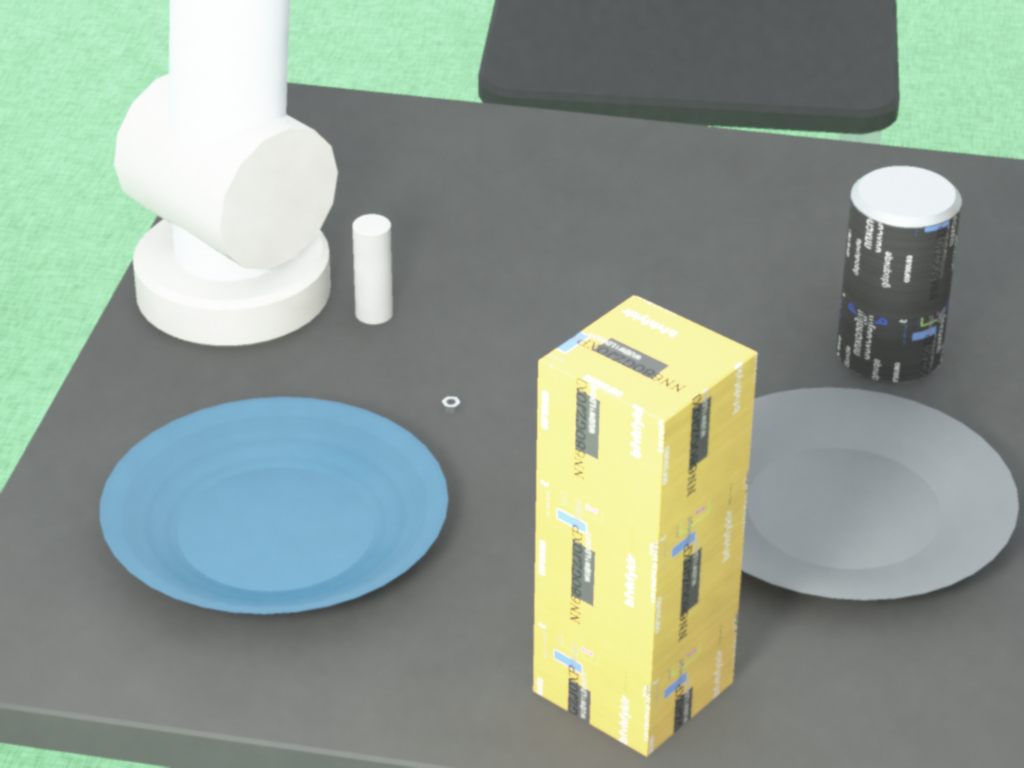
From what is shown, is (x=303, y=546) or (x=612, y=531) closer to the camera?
(x=612, y=531)

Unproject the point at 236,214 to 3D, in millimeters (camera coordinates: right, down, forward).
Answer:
(-167, -103, 1625)

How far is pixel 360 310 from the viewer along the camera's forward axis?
170.3cm

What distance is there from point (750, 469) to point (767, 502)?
1.17 inches

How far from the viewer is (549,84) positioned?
2.785 meters

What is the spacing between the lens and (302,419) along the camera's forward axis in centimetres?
159.3

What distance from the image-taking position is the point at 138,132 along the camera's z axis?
5.443ft

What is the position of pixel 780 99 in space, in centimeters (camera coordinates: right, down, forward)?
(27.7, -29.3, 276.3)

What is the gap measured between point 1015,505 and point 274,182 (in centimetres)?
48.5

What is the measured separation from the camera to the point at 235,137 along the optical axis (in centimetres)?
162.2

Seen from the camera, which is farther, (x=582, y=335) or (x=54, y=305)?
(x=54, y=305)

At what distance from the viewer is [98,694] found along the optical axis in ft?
4.676

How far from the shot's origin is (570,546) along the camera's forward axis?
135.2cm

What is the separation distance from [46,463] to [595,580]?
0.399 m

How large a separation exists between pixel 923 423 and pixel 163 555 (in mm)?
457

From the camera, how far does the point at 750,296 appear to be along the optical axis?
1735 mm
